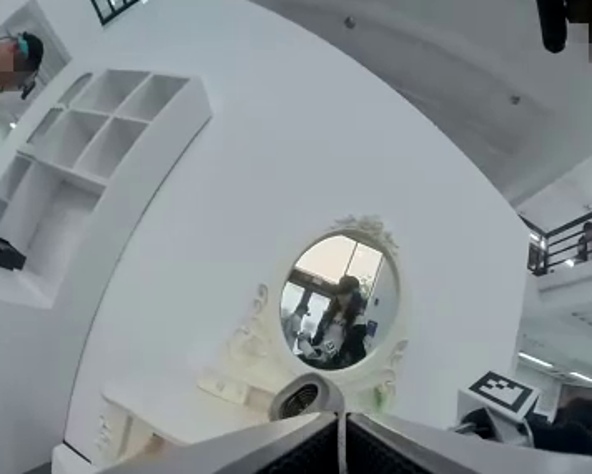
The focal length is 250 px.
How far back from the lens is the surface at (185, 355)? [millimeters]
877 mm
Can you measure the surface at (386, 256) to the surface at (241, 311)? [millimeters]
608 mm
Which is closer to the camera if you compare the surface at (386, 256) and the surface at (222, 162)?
the surface at (386, 256)
